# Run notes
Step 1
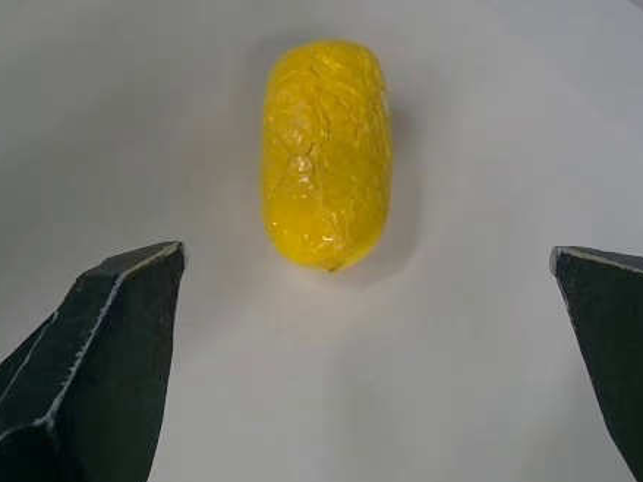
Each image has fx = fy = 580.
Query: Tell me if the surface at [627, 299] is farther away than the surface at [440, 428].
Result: no
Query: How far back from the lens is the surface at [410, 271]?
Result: 8.4 inches
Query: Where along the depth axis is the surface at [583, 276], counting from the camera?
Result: 3.7 inches
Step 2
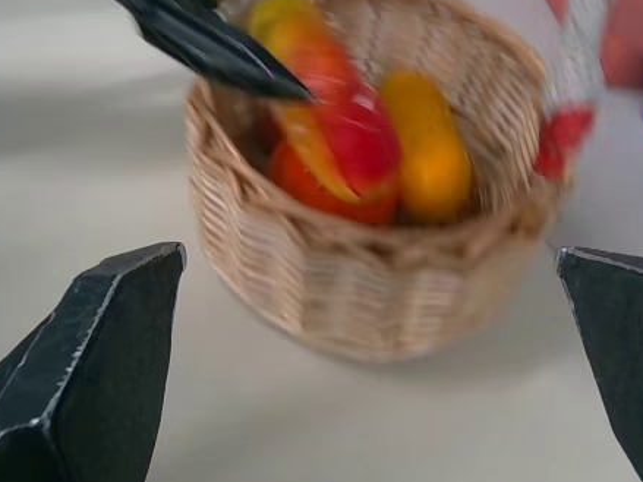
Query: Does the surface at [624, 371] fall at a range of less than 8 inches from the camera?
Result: yes
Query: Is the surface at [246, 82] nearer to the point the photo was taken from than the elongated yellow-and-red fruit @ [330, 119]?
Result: yes
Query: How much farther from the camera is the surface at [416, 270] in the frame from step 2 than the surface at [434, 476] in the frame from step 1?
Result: 1.5 inches
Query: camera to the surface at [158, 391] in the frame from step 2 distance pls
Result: 3.5 inches
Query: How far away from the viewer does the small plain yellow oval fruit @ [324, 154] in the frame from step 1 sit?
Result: 7.1 inches
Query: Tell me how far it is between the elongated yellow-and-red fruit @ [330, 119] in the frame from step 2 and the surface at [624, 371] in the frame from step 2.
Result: 7.0 inches
